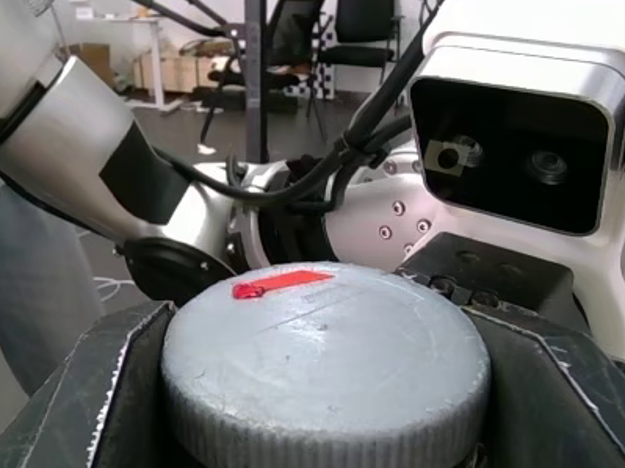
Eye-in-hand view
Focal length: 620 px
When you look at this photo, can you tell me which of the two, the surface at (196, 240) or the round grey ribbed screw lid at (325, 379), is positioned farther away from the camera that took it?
It's the surface at (196, 240).
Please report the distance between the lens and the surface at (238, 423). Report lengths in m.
Its depth is about 0.070m.
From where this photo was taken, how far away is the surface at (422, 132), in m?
Approximately 0.145m.
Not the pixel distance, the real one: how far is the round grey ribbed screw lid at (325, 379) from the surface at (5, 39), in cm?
24.7cm
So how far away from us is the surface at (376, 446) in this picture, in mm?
71mm.
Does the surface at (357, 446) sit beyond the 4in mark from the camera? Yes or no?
No
